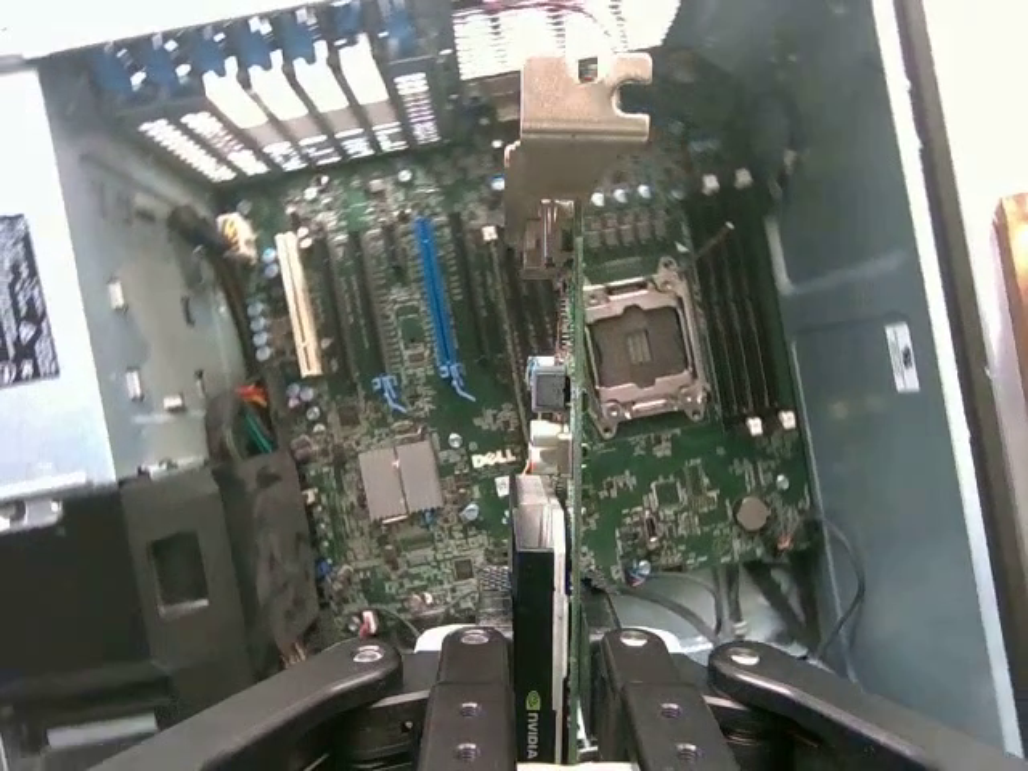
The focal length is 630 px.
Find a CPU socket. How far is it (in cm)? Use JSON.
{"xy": [640, 320], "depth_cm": 38.7}
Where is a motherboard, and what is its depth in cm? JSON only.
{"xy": [405, 341], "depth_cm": 38.7}
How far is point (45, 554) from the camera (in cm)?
24.0
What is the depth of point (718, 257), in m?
0.39
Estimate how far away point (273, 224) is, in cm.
38.5
